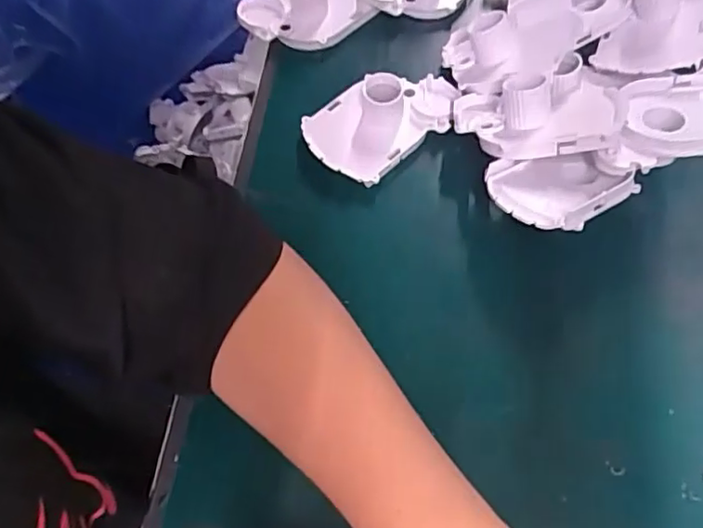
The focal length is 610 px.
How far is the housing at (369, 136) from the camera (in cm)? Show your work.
Opposite edges: (321, 163), (447, 81)
Actual size ≈ 10.0 cm
Size in pixels = sqrt((447 - 321)^2 + (163 - 81)^2) = 150 px
Depth = focal length * actual size / size in pixels = 610 * 10.0 / 150 = 40.7 cm
